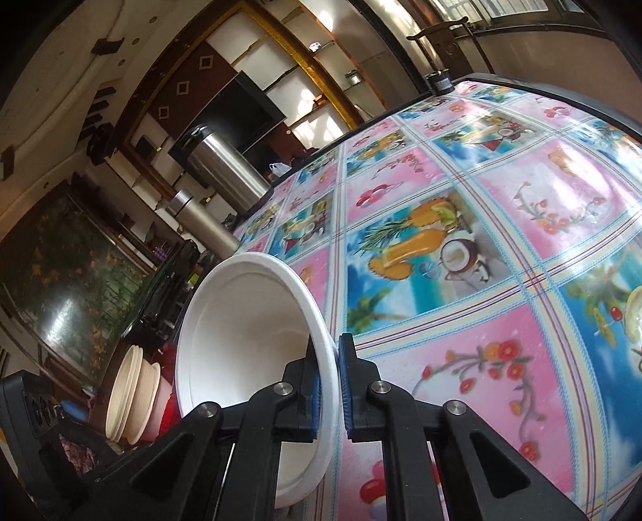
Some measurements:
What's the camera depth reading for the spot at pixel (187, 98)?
177 cm

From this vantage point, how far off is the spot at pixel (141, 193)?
241 cm

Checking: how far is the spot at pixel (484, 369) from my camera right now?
11 cm

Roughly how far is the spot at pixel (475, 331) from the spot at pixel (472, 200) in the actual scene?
12 cm

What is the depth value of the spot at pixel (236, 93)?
173 cm

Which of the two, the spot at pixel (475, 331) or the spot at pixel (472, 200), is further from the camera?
the spot at pixel (472, 200)

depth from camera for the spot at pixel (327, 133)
218 cm

